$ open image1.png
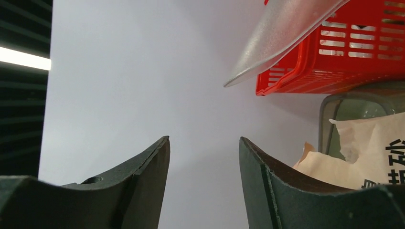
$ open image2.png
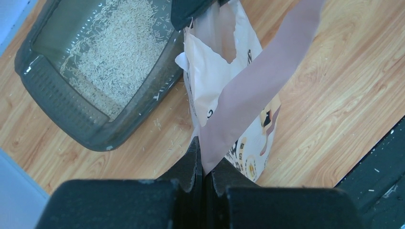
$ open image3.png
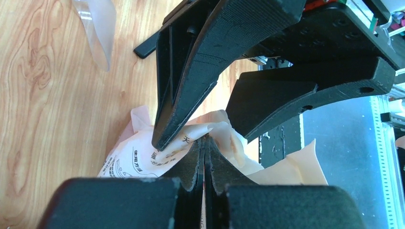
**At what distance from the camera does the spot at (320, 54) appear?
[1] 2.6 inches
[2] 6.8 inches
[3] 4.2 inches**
3

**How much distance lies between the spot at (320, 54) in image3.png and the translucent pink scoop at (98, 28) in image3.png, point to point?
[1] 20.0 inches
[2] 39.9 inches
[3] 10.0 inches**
3

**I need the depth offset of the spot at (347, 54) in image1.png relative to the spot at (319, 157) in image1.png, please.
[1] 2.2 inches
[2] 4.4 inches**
1

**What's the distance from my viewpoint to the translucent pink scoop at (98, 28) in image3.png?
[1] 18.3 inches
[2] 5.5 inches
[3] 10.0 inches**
3

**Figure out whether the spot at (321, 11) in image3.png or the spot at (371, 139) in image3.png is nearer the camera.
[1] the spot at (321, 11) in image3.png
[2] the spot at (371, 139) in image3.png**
1

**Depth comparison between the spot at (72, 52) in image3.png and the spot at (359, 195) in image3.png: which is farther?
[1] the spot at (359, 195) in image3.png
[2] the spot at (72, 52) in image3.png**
1

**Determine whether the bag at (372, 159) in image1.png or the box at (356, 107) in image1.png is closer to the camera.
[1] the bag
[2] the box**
1

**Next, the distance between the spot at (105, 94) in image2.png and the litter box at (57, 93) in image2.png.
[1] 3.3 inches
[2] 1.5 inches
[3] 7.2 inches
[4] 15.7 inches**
1

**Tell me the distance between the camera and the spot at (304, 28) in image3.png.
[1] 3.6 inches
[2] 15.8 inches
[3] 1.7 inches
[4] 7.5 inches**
1

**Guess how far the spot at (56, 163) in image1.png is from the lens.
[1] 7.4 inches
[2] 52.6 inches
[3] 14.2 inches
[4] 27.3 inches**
4

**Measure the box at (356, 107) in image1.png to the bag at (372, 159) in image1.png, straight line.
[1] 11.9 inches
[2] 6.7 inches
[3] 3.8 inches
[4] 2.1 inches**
1

